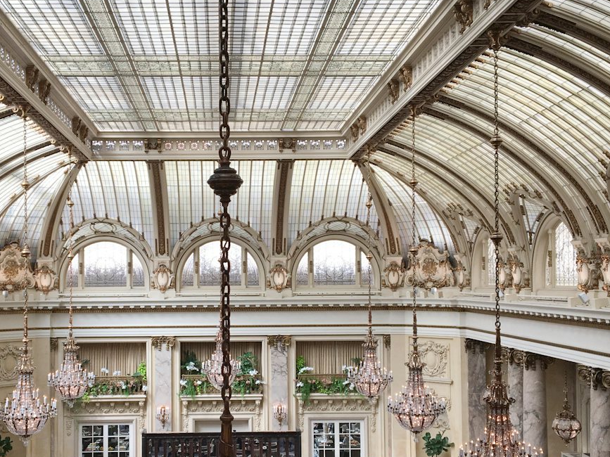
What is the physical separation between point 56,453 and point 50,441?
48 cm

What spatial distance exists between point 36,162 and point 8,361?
7.09 metres

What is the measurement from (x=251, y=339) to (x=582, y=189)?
42.6 feet

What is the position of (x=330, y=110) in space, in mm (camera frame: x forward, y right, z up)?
(20239, 617, 2957)

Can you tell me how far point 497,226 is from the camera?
10.3 meters

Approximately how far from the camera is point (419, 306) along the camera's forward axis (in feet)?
85.5

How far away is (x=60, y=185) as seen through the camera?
78.1 ft

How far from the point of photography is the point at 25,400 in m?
15.1

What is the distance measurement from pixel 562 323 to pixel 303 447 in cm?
1149

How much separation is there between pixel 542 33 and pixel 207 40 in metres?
5.73

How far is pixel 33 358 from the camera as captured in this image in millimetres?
24828

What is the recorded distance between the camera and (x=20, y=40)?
13.9 metres

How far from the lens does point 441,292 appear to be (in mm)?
25730

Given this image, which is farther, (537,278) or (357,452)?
(357,452)

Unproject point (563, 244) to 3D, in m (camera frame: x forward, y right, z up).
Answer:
(19.46, 6.12, -0.40)

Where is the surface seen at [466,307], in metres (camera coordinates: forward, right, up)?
(24.01, 4.80, -2.38)

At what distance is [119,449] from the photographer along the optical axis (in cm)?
2575

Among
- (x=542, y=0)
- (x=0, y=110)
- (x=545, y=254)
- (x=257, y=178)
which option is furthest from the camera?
(x=257, y=178)

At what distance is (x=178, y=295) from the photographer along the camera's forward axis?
26.1 meters

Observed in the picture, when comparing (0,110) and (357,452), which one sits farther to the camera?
(357,452)

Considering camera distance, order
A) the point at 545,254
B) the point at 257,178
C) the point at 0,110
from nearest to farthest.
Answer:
the point at 0,110 → the point at 545,254 → the point at 257,178

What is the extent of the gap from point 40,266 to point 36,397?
10.3m

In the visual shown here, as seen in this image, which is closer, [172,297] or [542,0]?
[542,0]
